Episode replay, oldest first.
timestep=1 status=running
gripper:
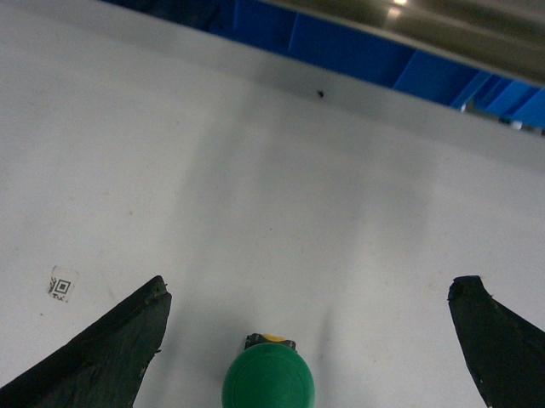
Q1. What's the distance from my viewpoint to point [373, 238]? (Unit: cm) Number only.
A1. 24.4

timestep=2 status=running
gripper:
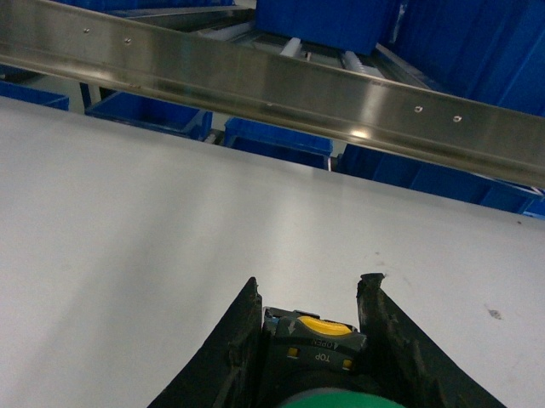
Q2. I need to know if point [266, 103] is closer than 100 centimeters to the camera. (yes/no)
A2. Yes.

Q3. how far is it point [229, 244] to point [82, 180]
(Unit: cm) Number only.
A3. 22.8

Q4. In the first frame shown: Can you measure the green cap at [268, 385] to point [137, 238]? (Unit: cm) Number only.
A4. 14.2

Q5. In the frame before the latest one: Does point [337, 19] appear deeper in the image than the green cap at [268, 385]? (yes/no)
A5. Yes.

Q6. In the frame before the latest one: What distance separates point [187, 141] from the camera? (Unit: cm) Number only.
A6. 26.0

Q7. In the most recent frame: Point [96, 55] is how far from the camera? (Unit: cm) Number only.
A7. 47.9

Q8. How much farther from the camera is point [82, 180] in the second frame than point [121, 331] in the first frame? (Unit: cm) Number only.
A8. 39.3

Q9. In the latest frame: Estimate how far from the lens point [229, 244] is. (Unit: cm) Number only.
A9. 42.8

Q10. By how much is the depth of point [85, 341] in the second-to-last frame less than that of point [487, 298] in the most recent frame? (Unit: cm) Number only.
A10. 37.3

